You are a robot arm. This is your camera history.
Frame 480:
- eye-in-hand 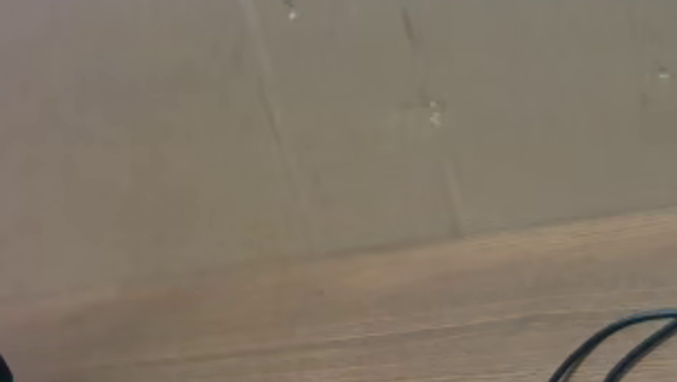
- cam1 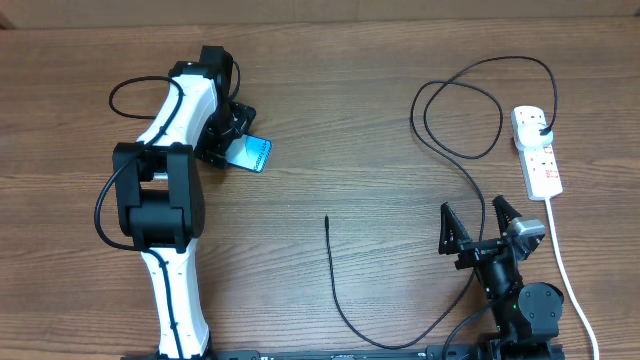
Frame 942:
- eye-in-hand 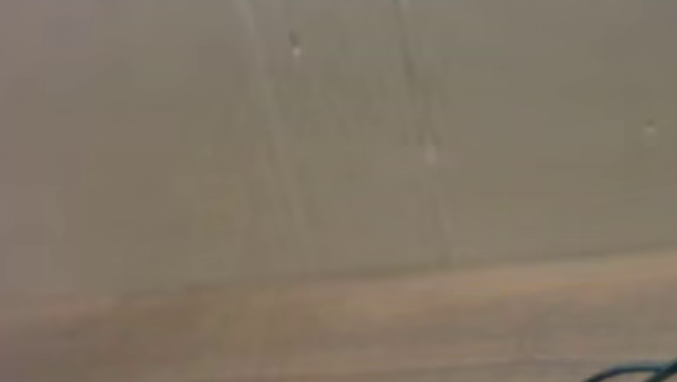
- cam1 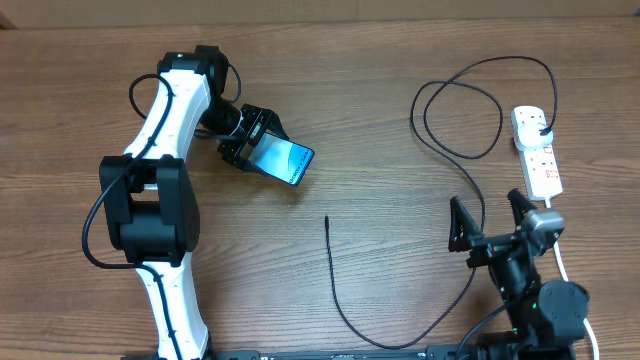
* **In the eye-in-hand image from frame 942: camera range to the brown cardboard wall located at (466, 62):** 60.5 centimetres
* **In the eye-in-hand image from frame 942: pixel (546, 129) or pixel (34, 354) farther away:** pixel (34, 354)
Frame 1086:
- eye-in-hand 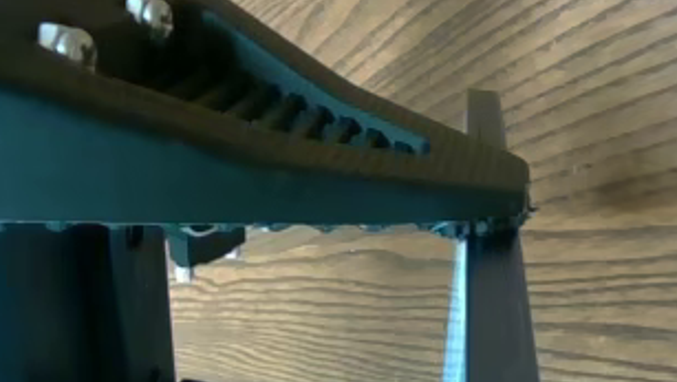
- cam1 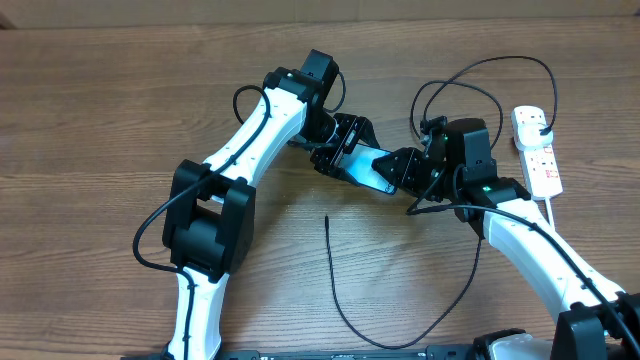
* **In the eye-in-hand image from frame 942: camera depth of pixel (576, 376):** 47.3 centimetres
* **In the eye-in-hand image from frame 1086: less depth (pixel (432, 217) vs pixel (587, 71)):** pixel (432, 217)
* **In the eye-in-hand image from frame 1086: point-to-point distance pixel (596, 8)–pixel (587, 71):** 2.0 centimetres
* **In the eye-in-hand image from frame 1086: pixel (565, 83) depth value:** 23.4 centimetres
